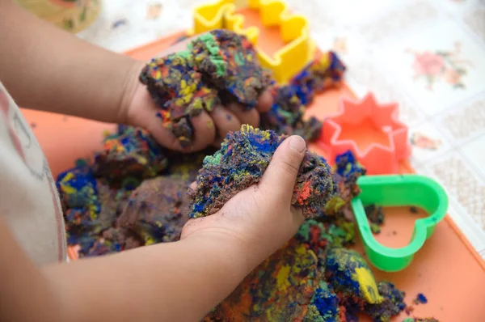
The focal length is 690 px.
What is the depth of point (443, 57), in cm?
55.4
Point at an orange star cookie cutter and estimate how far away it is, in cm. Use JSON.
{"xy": [378, 123], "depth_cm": 50.6}
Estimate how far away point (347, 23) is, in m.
0.588
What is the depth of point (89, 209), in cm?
46.0
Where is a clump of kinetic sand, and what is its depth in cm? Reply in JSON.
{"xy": [250, 170], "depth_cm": 37.8}
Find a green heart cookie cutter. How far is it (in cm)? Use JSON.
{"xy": [398, 197], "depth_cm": 46.3}
